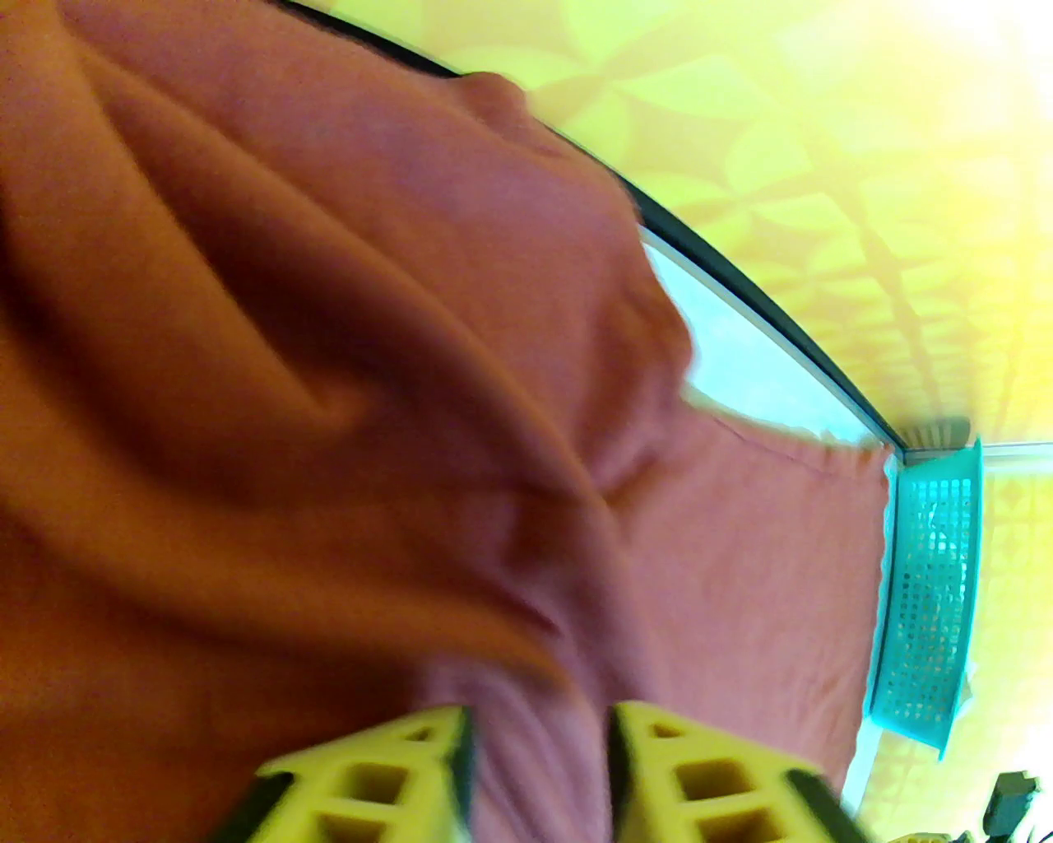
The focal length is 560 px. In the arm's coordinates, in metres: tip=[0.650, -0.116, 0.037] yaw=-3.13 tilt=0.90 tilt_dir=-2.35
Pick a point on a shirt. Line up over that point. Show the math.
Shirt: at (329, 331)
Spot straight below the gripper: (453, 676)
Offset right in the picture ≈ -0.026 m
Offset up in the picture ≈ 0.064 m
Picture right, in the arm's axes = (cos(yaw), sin(yaw)) = (cos(-3.13), sin(-3.13)) = (-1.000, -0.012)
Picture up, in the arm's axes = (-sin(yaw), cos(yaw)) = (0.012, -1.000)
Move = offset right · picture right + offset up · picture up = -0.026 · (-1.000, -0.012) + 0.064 · (0.012, -1.000) = (0.027, -0.064) m
Goal = tip + move = (0.650, -0.116) + (0.027, -0.064) = (0.677, -0.180) m
Length of the move = √(0.027² + (-0.064)²) = 0.069 m
Already lined up (within 0.02 m)? 0.069 ≥ 0.02, so no
